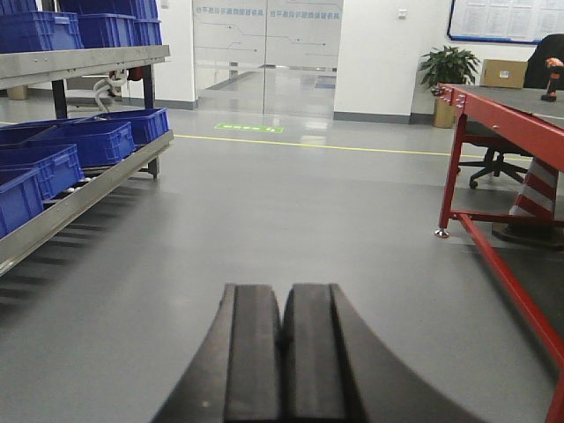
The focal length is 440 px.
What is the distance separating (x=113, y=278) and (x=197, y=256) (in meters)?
0.391

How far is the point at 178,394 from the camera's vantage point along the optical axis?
0.259 ft

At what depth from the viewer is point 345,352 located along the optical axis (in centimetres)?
8.5

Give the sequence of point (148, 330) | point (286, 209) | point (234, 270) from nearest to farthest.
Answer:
point (148, 330)
point (234, 270)
point (286, 209)

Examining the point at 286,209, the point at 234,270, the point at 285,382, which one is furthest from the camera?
the point at 286,209

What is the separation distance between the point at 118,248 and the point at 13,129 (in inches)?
36.95

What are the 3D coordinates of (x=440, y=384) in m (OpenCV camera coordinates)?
(0.498, 0.589, 1.391)

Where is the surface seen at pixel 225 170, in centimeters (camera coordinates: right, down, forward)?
(-45.0, -22.1, 341.0)

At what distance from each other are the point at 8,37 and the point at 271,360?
195.4 centimetres

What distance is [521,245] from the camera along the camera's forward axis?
2287mm

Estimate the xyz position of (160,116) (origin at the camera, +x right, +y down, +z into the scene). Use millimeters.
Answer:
(-783, -528, 2808)

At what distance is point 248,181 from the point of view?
3.160 meters

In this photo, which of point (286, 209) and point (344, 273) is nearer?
point (344, 273)

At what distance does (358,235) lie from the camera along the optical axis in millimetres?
2377

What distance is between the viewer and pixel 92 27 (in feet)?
6.684

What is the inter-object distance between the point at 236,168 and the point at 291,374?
11.216 ft

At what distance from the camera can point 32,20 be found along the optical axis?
1606 millimetres

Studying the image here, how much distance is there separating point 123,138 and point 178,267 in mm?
831

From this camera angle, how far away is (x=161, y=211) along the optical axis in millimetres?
2597

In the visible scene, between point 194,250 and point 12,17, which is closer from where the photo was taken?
point 12,17

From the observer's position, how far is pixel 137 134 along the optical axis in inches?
103.56

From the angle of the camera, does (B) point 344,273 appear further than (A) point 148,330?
Yes

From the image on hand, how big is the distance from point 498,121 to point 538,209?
0.867 metres
